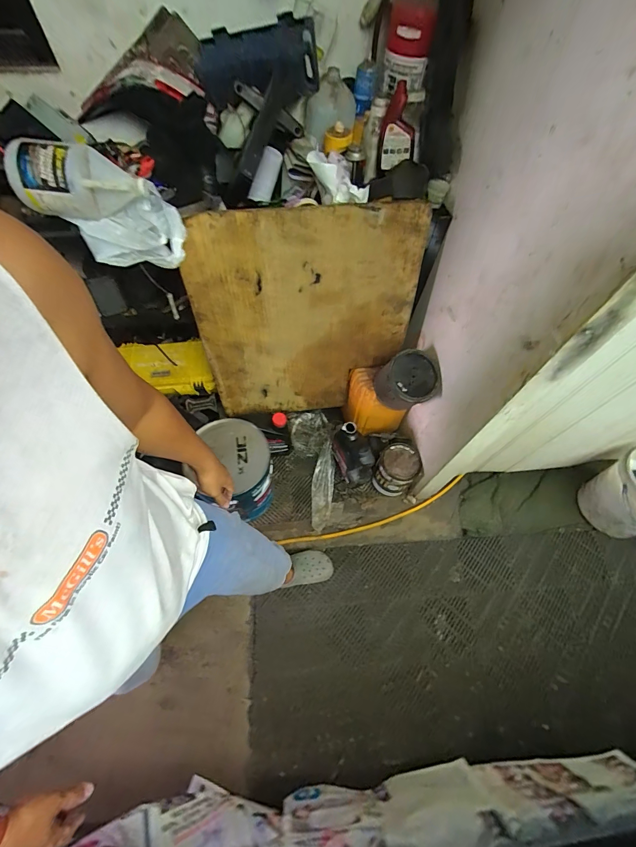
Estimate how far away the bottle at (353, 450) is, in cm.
142.6
